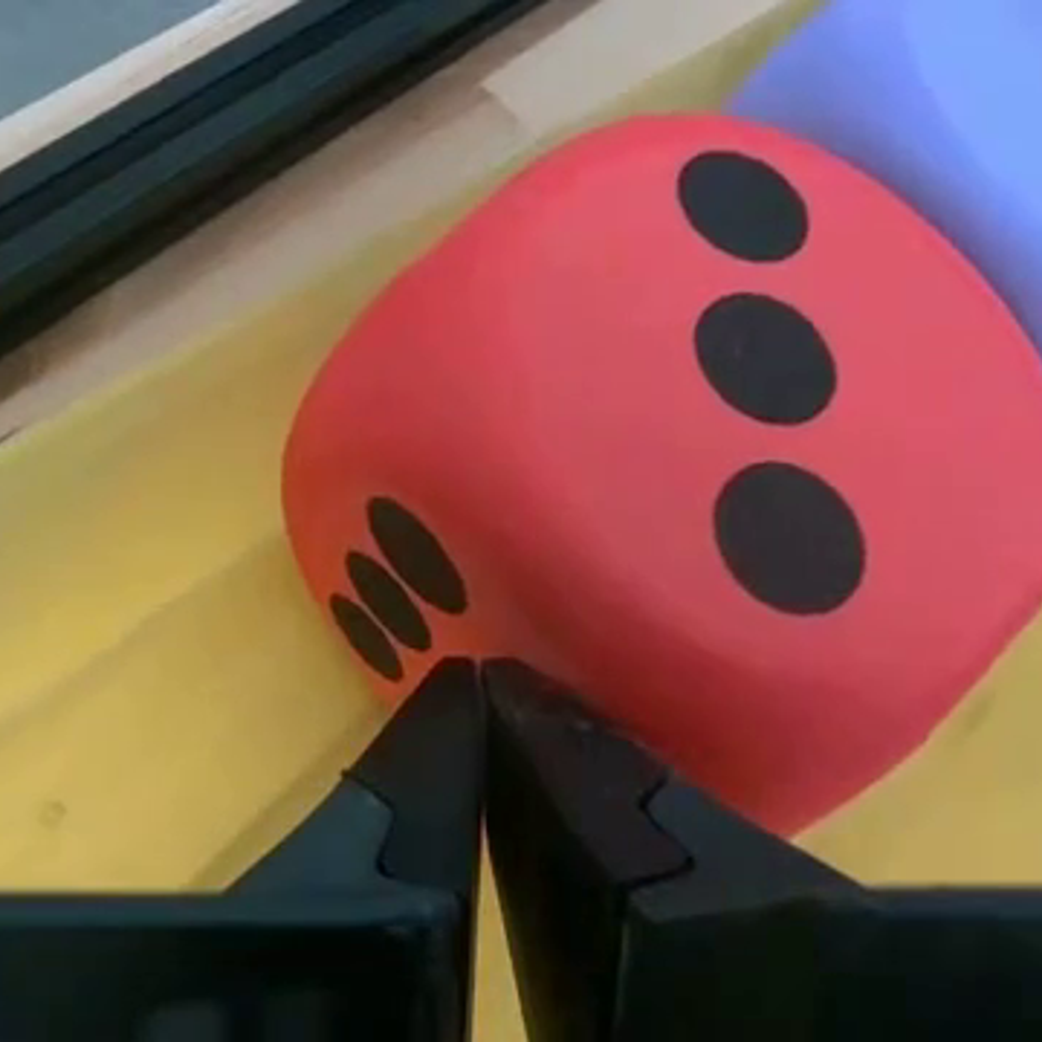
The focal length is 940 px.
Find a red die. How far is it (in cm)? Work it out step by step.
Location: (681, 473)
Opposite edges: (432, 253), (941, 716)
Span in pixels = √((941 - 432)² + (716 - 253)²) = 688 px
Physical span ≈ 7.3 cm
Distance = focal length · physical span / span in pixels = 940 · 7.3 / 688 = 10.0 cm
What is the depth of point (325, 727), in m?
0.164
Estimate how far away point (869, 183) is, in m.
0.115
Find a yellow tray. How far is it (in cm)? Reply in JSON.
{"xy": [21, 699], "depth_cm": 15.5}
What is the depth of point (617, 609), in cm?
9.2
